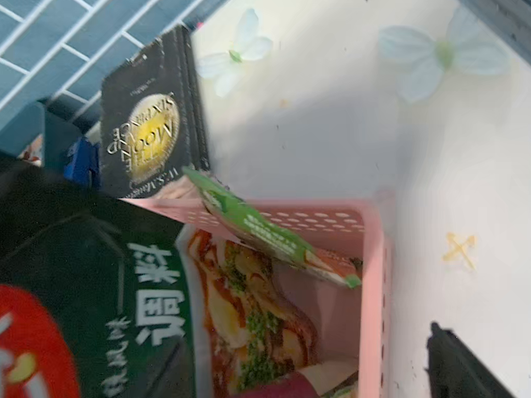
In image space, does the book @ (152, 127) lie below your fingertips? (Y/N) N
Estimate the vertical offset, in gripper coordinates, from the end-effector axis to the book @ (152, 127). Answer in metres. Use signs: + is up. -0.081
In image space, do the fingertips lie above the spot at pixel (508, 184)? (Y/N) N
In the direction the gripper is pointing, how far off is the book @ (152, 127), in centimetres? 32.8
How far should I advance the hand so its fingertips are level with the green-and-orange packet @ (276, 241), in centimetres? 9.0
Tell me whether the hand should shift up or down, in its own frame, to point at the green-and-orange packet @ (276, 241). down
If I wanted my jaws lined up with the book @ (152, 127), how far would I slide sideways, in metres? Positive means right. -0.184
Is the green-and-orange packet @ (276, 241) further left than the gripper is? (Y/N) Y
